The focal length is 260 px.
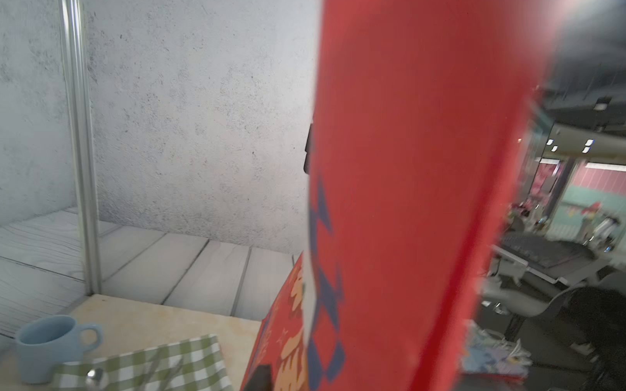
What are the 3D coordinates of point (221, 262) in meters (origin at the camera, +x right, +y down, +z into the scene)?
(-0.279, 0.195, 0.762)

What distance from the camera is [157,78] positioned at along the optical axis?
653 millimetres

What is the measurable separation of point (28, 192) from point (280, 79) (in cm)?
62.4

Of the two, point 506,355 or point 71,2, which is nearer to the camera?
point 71,2

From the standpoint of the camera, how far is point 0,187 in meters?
0.51

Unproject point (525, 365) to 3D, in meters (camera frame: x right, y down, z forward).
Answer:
(0.644, 0.485, 0.767)

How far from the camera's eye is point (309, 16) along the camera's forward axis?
651mm

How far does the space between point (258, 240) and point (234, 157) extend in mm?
233

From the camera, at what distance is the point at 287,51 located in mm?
663

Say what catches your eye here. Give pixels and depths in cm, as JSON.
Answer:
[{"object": "spoon", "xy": [95, 381], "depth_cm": 45.7}, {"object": "blue mug", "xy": [42, 347], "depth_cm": 44.3}]

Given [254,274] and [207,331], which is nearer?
[207,331]

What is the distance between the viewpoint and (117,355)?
54.1cm

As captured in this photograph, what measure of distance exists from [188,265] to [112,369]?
30.0 cm

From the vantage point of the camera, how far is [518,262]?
1.903ft

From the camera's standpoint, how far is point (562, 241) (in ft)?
2.55

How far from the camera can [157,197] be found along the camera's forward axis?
2.342 feet

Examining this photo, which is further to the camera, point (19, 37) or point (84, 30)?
point (84, 30)

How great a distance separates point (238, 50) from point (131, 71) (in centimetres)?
26.5
